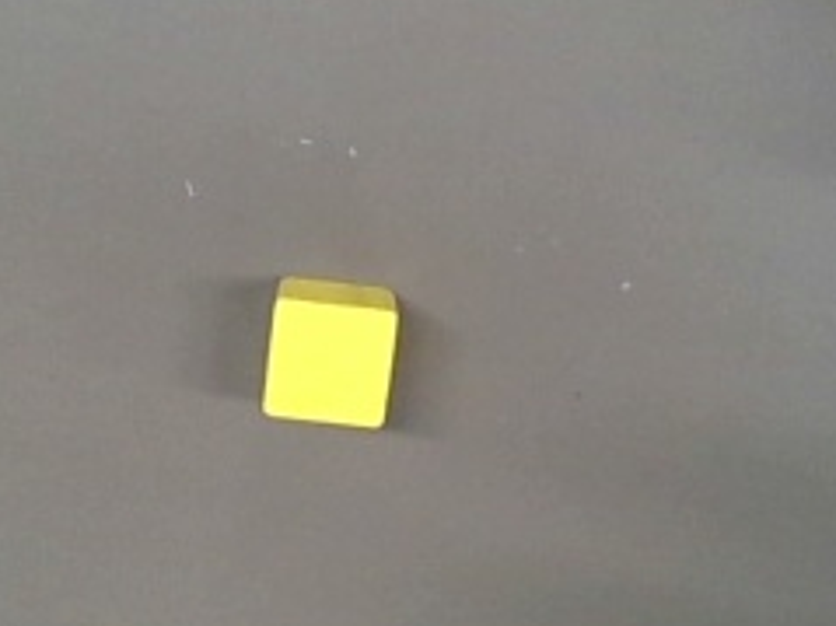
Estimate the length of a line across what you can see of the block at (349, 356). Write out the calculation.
Physical span ≈ 5.3 cm
Endpoints: (266, 346), (395, 362)
Span in pixels = √((395 - 266)² + (362 - 346)²) = 130 px
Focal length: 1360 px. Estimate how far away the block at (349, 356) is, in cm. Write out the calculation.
Distance from the camera = focal length · physical span / span in pixels = 1360 · 5.3 / 130 = 55.4 cm
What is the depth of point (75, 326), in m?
0.60
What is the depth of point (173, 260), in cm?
59.6
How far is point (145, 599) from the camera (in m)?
0.62
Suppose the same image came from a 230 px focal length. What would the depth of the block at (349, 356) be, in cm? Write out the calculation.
Distance from the camera = focal length · physical span / span in pixels = 230 · 5.3 / 130 = 9.4 cm
